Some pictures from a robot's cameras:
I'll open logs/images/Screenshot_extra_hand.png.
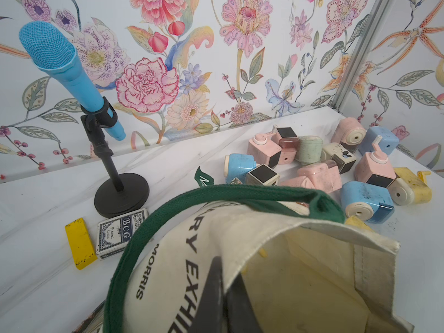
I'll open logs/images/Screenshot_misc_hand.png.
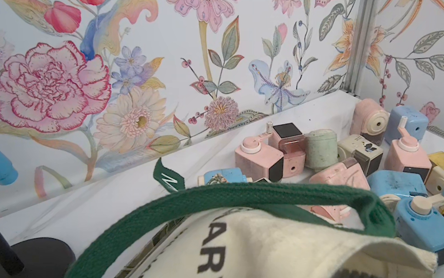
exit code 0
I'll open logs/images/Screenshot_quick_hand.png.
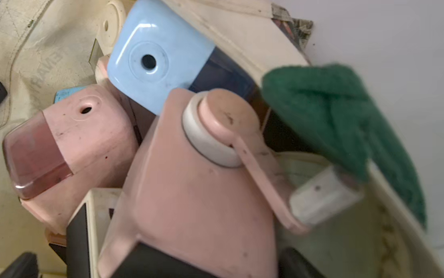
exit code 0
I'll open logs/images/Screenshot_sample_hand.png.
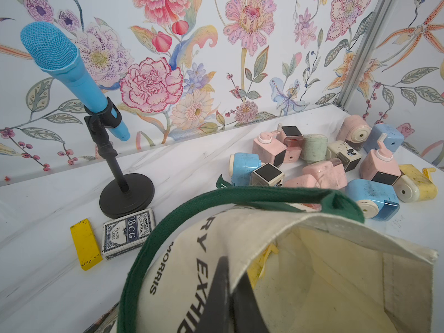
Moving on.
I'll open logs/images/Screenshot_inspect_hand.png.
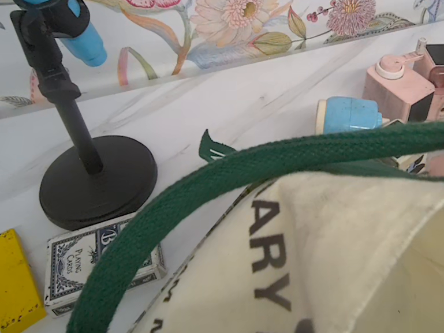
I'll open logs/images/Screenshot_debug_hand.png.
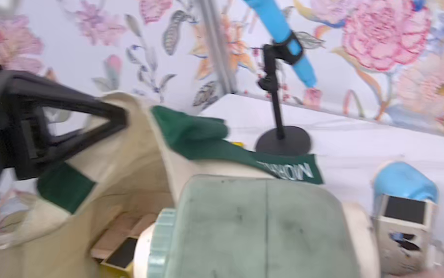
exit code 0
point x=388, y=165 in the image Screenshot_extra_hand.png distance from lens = 43.3 centimeters
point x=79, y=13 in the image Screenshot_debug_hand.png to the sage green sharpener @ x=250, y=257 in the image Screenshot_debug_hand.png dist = 75.2 centimeters
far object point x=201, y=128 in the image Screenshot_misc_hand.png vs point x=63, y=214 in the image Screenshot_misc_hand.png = point x=201, y=128 in the image Screenshot_misc_hand.png
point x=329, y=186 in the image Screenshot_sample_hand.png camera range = 39.3 centimeters
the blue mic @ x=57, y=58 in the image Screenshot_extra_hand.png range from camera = 22.4 centimeters
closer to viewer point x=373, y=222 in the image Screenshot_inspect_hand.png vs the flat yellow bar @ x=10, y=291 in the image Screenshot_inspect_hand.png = point x=373, y=222 in the image Screenshot_inspect_hand.png
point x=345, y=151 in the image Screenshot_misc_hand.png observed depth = 50.2 centimeters
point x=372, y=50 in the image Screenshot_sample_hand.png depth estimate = 63.5 centimeters
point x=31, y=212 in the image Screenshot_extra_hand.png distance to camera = 39.7 centimeters
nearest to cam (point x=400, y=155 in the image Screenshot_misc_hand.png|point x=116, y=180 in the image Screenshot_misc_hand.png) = point x=400, y=155 in the image Screenshot_misc_hand.png
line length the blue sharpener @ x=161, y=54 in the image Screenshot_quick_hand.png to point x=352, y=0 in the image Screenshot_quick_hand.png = 21.0 centimeters
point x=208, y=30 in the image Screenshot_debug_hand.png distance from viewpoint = 90.4 centimeters
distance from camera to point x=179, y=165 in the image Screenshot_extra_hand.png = 49.8 centimeters
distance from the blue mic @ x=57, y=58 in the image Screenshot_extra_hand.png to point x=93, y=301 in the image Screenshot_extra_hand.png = 32.4 centimeters
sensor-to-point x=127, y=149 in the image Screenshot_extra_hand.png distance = 55.4 centimeters
